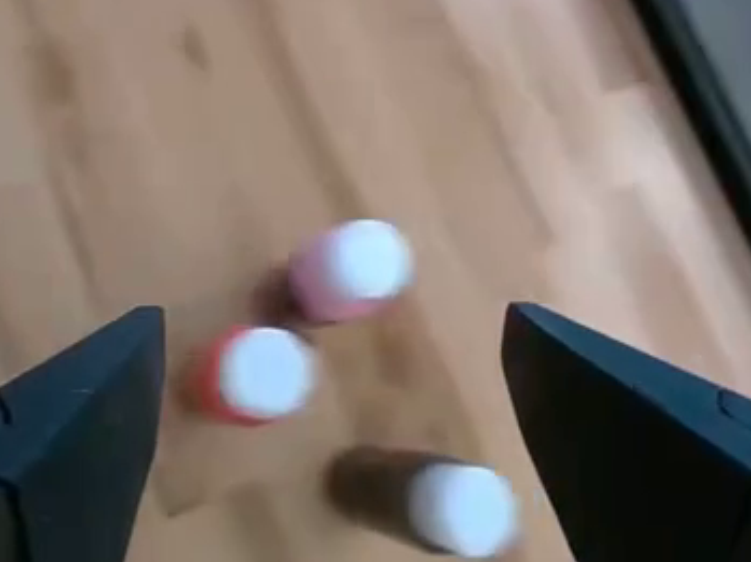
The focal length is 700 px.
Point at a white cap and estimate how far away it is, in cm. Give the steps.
Pixel: (463, 502)
Edge pixels: (409, 510), (519, 510)
Span in pixels = 519 - 409 = 110 px
Physical span ≈ 3.5 cm
Depth = focal length · physical span / span in pixels = 700 · 3.5 / 110 = 22.3 cm
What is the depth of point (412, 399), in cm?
32.7
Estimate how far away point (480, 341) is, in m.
0.34
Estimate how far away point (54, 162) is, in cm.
31.0
